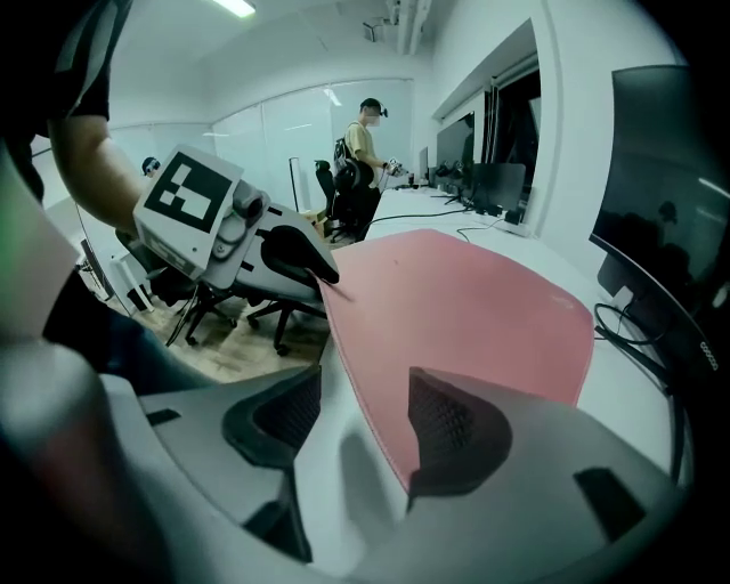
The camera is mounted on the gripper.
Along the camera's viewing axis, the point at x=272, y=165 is 93 inches out.
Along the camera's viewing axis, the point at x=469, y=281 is 8 inches out.
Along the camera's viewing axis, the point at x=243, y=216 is 5 inches out.
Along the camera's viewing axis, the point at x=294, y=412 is 3 inches out.
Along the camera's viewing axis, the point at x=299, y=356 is 38 inches out.
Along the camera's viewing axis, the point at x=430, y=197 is 41 inches out.
